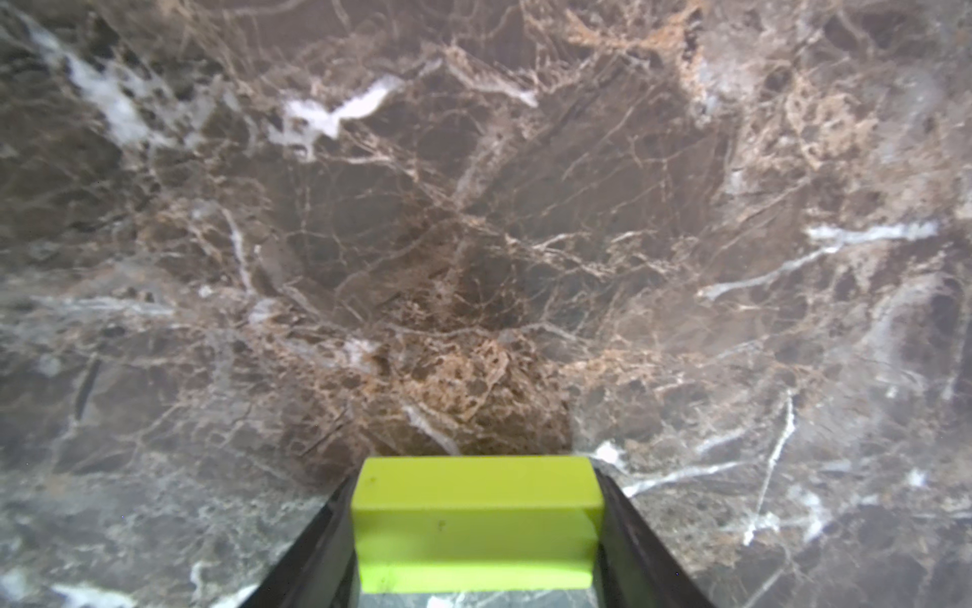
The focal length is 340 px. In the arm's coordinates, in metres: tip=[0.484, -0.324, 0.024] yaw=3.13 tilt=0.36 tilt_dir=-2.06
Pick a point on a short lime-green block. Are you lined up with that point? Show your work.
Short lime-green block: at (473, 526)
Going straight down, the gripper lands at: (474, 496)
Offset right in the image ≈ -0.003 m
Offset up in the image ≈ 0.003 m
Image right, in the arm's axes = (cos(yaw), sin(yaw)) = (cos(3.13), sin(3.13)) = (-1.000, 0.012)
Image up, in the arm's axes = (-sin(yaw), cos(yaw)) = (-0.012, -1.000)
Move = offset right × image right + offset up × image up = -0.003 × (-1.000, 0.012) + 0.003 × (-0.012, -1.000) = (0.003, -0.003) m
New position = tip + move = (0.484, -0.324) + (0.003, -0.003) = (0.487, -0.327) m
Distance to move = √(0.003² + (-0.003)²) = 0.004 m
Lined up (within 0.02 m)? 0.004 < 0.02, so yes
